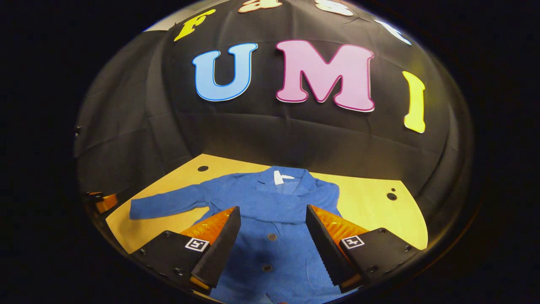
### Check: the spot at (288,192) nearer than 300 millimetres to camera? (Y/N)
N

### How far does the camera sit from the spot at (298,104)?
Its depth is about 447 millimetres.

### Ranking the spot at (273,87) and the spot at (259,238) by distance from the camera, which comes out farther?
the spot at (273,87)

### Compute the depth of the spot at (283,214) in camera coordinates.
Estimated at 341 millimetres.

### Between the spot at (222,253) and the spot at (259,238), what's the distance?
About 234 millimetres.

